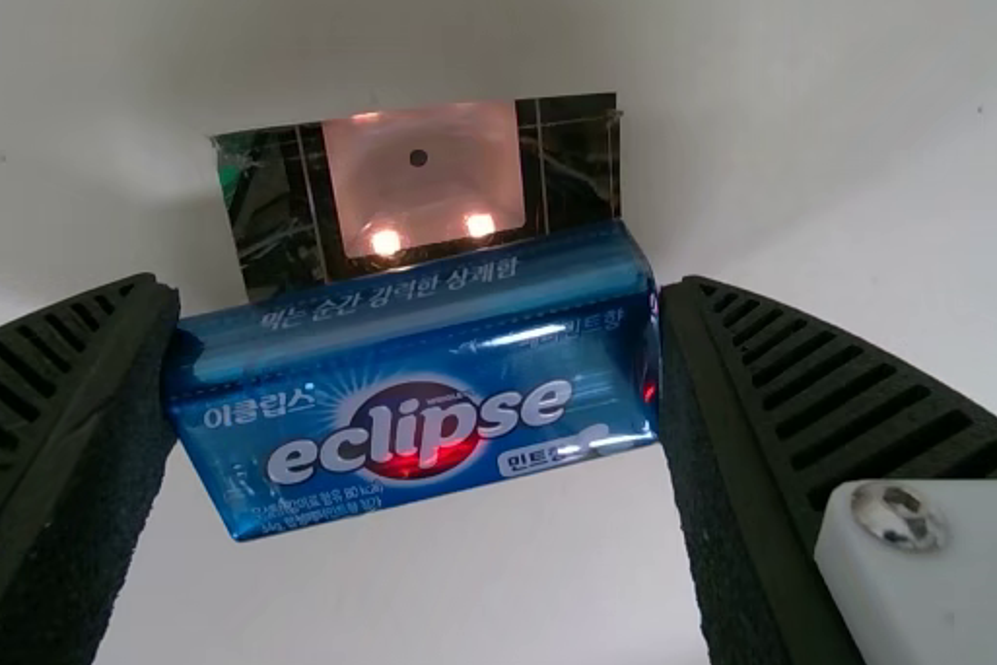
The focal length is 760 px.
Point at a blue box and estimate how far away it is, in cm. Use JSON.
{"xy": [479, 368], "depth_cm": 11.4}
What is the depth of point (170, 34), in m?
0.116
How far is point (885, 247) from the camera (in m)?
0.140
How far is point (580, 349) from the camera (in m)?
0.115
